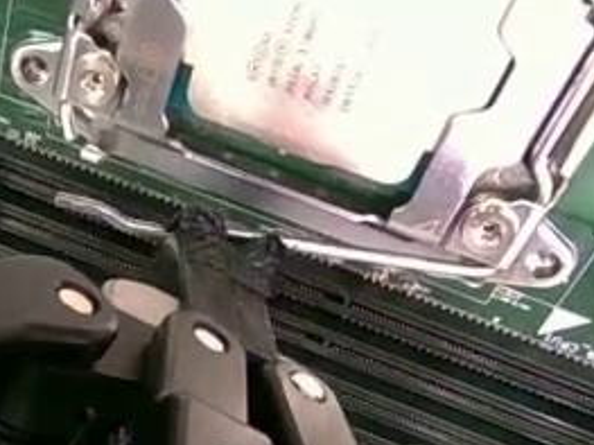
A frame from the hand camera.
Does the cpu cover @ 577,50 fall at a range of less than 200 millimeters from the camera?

yes

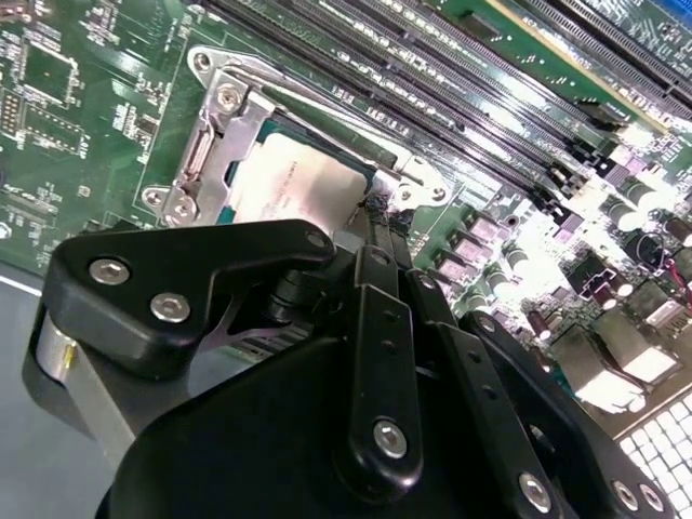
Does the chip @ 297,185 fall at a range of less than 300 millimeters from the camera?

yes

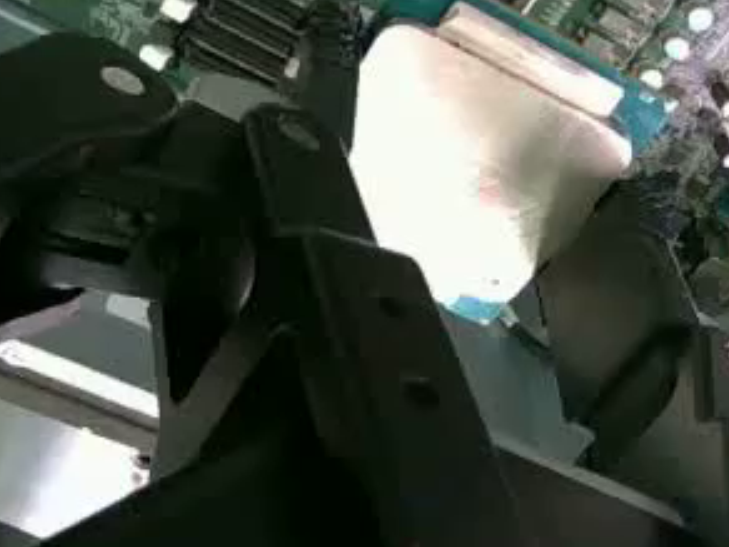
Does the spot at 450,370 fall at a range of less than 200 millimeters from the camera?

yes

